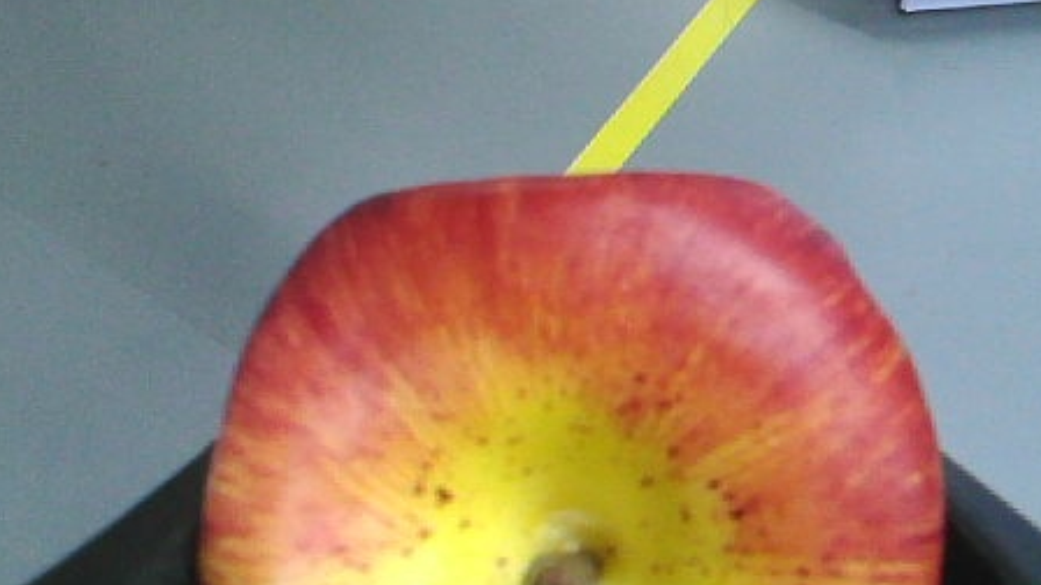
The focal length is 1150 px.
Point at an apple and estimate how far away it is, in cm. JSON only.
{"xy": [572, 544], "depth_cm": 10.3}
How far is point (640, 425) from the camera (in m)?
0.11
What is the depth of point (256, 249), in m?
1.38
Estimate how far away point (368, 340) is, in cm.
10.8
